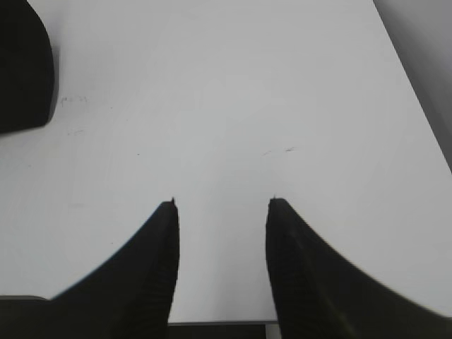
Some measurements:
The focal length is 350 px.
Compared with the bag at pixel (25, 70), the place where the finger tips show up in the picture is lower.
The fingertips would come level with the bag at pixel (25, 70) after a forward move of 27.3 cm.
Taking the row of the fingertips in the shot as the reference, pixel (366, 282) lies below it.
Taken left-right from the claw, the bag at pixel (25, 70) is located 20.1 cm to the left.
